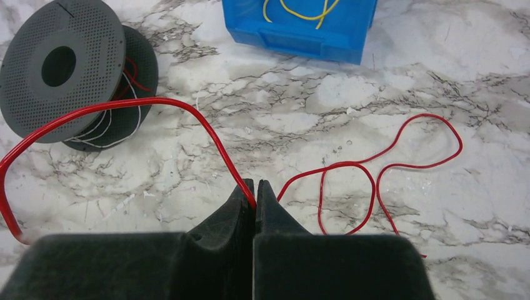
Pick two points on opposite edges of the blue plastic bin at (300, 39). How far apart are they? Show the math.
Actual span ≈ 14.9 cm
Edge pixels: (229, 32), (367, 32)
Span in the image = 367 - 229 = 138 px
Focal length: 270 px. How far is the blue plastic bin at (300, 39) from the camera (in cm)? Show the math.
Depth = focal length * actual span / span in the image = 270 * 14.9 / 138 = 29.2 cm
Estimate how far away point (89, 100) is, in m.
0.317
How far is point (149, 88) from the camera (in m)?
0.375
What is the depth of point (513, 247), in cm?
25.4
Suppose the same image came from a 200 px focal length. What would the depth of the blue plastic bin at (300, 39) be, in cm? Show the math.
Depth = focal length * actual span / span in the image = 200 * 14.9 / 138 = 21.6 cm
